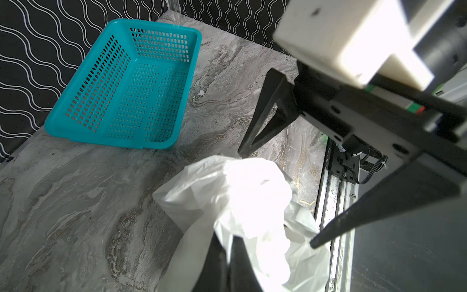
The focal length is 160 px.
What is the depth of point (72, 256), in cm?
31.8
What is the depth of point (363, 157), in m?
0.430
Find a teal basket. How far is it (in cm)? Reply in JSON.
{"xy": [126, 83], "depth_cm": 49.4}
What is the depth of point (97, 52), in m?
0.410
